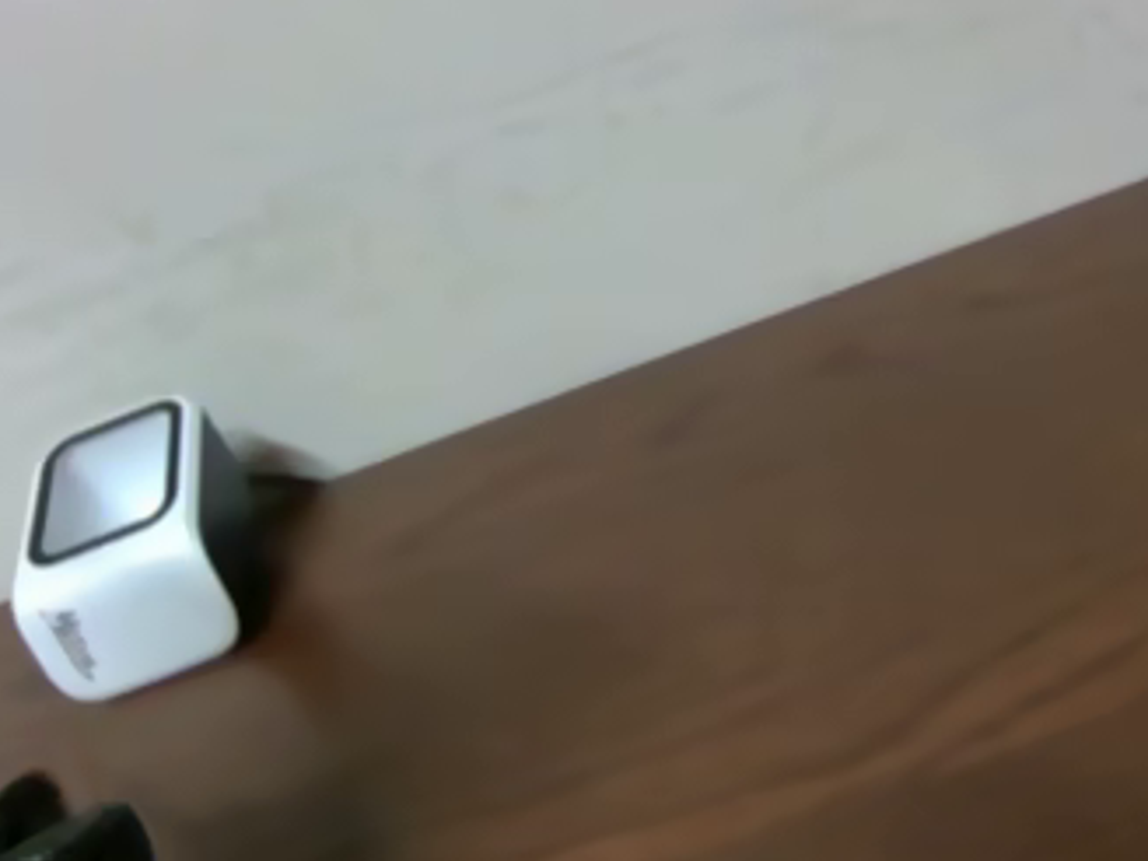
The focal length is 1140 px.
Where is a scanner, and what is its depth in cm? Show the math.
Pixel: (127, 547)
Endpoints: (13, 594), (253, 507)
Size in the image = sqrt((253 - 13)**2 + (594 - 507)**2) = 255 px
True size ~ 11.2 cm
Distance from the camera = focal length * true size / size in the image = 1140 * 11.2 / 255 = 50.1 cm
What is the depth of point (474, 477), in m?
0.56
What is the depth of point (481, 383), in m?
0.61
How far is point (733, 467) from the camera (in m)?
0.49
